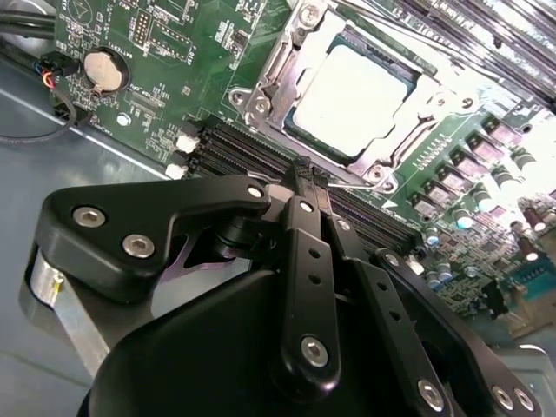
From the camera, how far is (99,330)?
0.206ft

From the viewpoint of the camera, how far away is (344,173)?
0.189m

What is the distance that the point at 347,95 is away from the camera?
0.518 feet

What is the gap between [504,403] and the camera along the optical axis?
7.5 centimetres

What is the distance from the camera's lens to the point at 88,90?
189 millimetres

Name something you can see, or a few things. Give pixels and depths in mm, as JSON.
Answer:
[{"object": "cpu", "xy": [352, 96], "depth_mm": 158}, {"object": "green motherboard", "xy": [166, 52], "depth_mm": 169}]

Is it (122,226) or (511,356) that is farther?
(511,356)

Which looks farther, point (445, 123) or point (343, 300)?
point (445, 123)

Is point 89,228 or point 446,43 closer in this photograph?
point 89,228

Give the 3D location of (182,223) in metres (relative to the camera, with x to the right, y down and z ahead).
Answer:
(-0.024, 0.004, 0.088)

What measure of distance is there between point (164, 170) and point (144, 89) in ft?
0.159

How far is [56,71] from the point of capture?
0.169 metres

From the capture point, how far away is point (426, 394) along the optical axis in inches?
2.49

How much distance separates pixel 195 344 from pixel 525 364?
198 millimetres

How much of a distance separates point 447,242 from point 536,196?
0.168 feet

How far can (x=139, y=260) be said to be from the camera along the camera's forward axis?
0.068 m

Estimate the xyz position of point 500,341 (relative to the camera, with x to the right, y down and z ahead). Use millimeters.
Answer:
(139, 84, 211)

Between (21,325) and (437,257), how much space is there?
0.214 metres
